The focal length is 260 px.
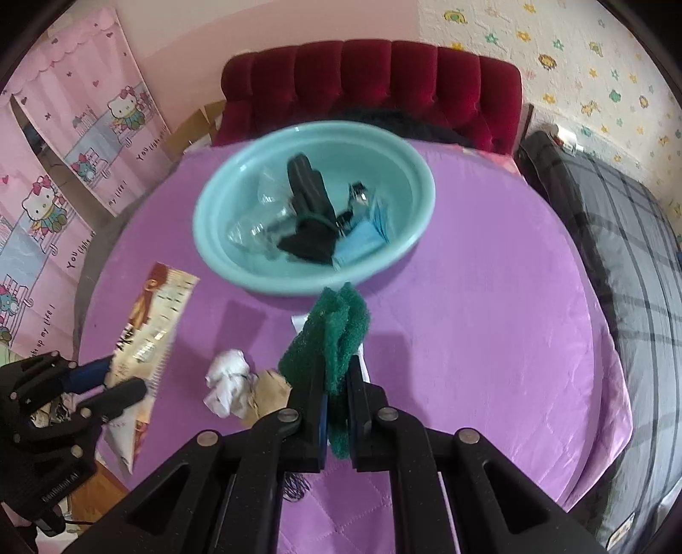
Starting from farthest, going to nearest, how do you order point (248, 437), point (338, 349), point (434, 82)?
point (434, 82), point (338, 349), point (248, 437)

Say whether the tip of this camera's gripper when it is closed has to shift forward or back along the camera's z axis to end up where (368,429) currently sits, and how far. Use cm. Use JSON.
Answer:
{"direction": "back", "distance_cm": 5.4}

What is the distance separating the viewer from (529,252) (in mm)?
283

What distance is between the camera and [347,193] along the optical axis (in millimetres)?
358

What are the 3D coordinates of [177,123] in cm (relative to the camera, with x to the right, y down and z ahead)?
(-93.5, -101.1, 107.9)

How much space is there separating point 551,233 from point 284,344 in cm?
41.1

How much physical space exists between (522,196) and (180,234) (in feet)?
1.864

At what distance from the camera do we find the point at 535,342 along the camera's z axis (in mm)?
234

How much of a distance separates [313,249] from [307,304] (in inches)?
2.44

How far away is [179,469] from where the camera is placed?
0.051 metres

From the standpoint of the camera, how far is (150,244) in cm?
37.2

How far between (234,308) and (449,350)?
0.834 feet

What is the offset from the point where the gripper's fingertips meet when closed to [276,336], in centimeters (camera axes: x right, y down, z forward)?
(-6.8, 1.0, 15.7)

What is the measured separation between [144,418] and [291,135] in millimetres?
374

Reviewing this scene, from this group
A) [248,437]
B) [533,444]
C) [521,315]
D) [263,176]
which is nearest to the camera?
[248,437]

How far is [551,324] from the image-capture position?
0.782ft

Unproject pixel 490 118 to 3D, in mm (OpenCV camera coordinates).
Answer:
(589, -678, 701)

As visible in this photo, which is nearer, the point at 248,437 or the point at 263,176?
the point at 248,437

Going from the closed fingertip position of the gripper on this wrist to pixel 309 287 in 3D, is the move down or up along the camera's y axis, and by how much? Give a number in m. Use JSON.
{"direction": "up", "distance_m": 0.043}

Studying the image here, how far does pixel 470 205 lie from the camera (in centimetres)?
33.2

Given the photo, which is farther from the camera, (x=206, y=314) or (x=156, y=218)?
(x=156, y=218)

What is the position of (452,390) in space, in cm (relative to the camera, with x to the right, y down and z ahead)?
(11.6, 9.5, 23.3)

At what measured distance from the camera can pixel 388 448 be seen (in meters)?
0.070

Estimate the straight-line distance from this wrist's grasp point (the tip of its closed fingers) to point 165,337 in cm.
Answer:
10.7

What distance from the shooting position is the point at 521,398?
0.696 feet

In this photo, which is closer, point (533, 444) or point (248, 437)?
point (248, 437)

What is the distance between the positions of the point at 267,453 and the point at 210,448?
0.70 inches
